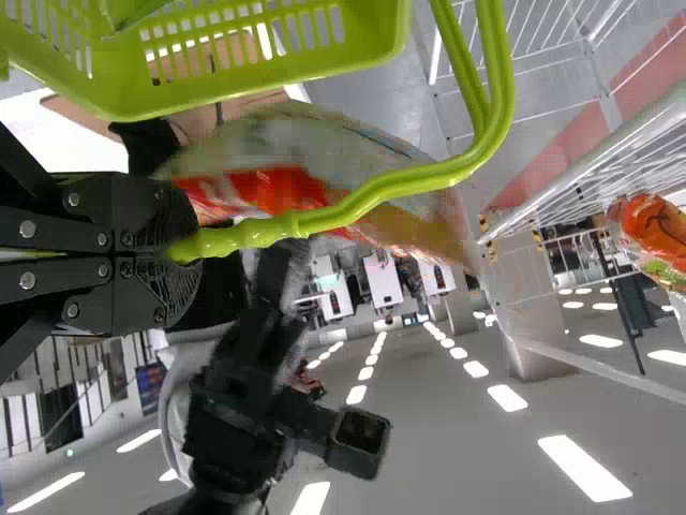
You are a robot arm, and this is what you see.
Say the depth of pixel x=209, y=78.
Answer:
The z-distance from the camera to pixel x=209, y=78 is 34.4 centimetres.
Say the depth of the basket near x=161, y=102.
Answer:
The z-distance from the camera to the basket near x=161, y=102 is 34.2 centimetres.
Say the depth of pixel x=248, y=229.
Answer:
The z-distance from the camera to pixel x=248, y=229 is 17.2 centimetres.
